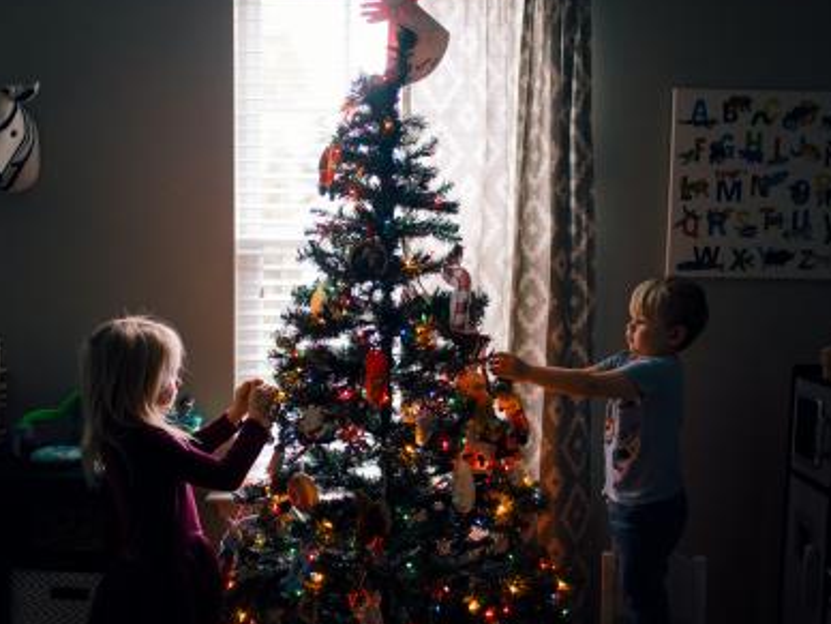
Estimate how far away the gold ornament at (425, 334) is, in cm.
190.3
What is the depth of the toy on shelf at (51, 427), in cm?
251.6
